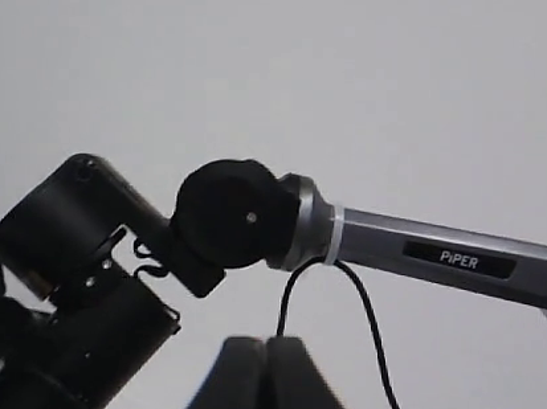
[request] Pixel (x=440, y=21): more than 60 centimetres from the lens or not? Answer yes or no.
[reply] Yes
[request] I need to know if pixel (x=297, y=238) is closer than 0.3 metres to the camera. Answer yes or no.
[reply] No
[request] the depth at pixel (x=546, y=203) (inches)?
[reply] I'd estimate 27.7 inches.
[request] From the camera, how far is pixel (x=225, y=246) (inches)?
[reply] Maybe 14.7 inches.
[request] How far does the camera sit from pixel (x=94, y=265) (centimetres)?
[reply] 34.8 centimetres from the camera.
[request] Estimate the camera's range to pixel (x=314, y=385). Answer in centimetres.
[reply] It's 9.6 centimetres away.
